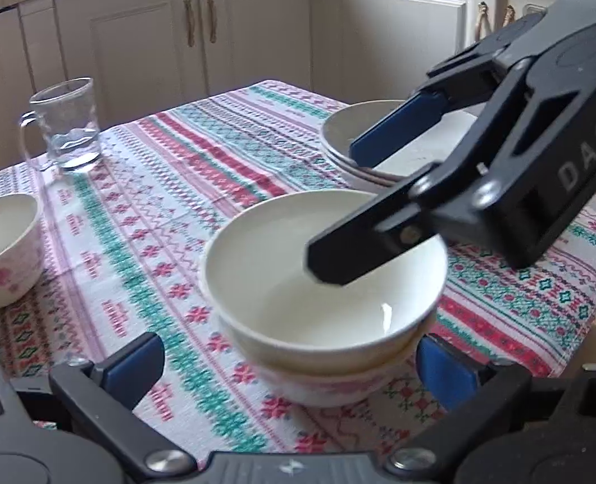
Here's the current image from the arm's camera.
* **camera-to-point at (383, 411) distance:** 7.9 inches
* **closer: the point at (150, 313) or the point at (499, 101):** The point at (499, 101)
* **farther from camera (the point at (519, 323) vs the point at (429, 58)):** The point at (429, 58)
